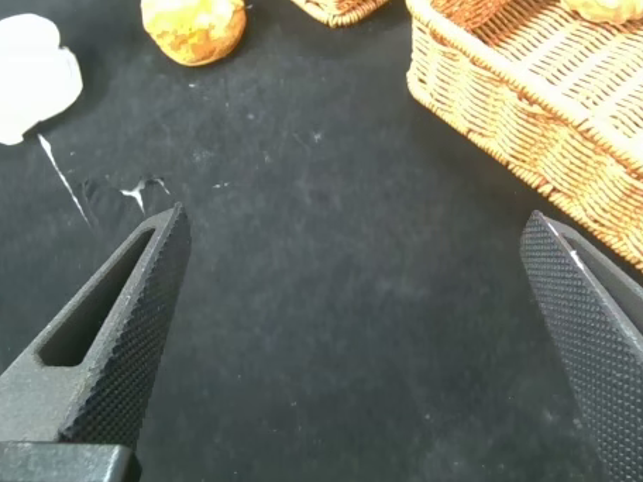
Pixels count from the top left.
Where along the depth axis is the bun seen at (196, 21), counting from the camera? I need it in centimeters. Answer: 33.8
From where this photo was taken, how far away is the surface at (564, 254)? I need it in centimeters. Answer: 9.9
Measure the straight-line distance from the surface at (564, 254) to the bun seen at (196, 21). I need it in centimeters. Answer: 32.5
